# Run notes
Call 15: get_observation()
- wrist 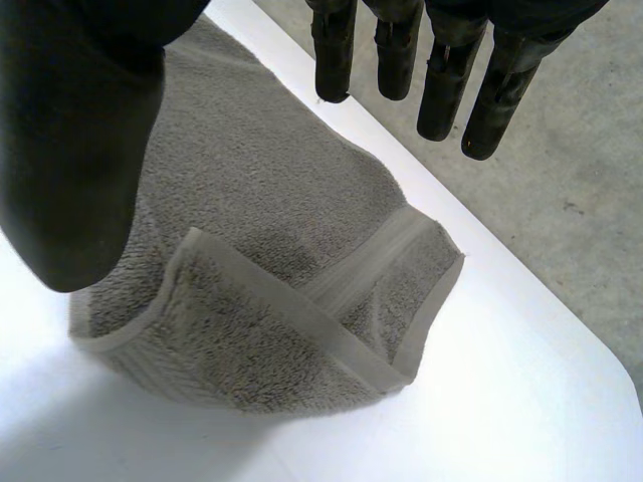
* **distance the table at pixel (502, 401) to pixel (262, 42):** 58.9 cm
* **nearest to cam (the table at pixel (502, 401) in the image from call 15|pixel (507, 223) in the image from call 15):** the table at pixel (502, 401) in the image from call 15
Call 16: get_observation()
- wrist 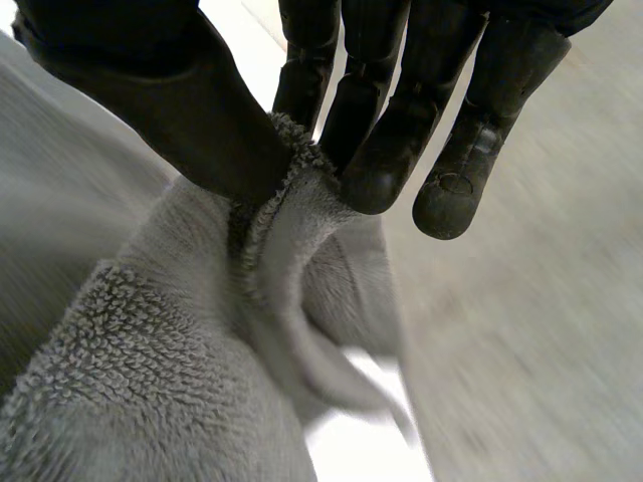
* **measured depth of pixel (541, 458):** 49.3 cm
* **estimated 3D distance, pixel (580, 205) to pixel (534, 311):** 15.9 cm
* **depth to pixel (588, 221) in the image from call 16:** 53.0 cm
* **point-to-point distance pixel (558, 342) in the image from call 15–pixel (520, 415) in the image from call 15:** 20.2 cm
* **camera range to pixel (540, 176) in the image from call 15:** 58.6 cm
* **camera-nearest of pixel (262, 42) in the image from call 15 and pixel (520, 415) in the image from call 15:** pixel (520, 415) in the image from call 15
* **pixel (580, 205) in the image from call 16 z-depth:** 53.9 cm
